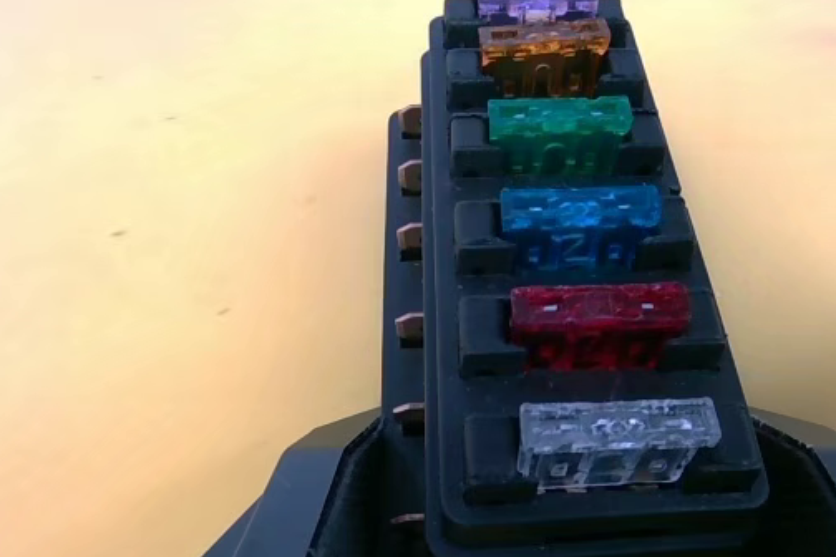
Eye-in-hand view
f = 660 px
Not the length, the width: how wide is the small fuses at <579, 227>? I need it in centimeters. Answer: approx. 1.2 cm
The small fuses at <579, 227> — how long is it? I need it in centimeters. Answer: approx. 2.2 cm
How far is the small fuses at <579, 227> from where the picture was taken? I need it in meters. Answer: approx. 0.090 m
